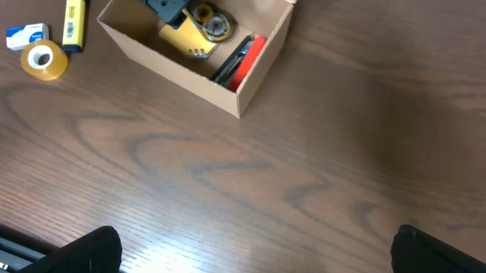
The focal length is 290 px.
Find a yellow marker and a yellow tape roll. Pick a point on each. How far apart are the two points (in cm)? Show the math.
Yellow marker: at (74, 27), depth ≈ 41.3 cm
Yellow tape roll: at (42, 57), depth ≈ 40.5 cm
Offset in the image plane ≈ 6.1 cm
Depth offset = 41.3 - 40.5 = 0.8 cm
Distance = √(offset in the image plane² + depth offset²) = √(6.1² + 0.8²) = 6.2 cm
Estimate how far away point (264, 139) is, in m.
0.407
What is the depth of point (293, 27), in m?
0.440
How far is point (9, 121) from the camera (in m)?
0.401
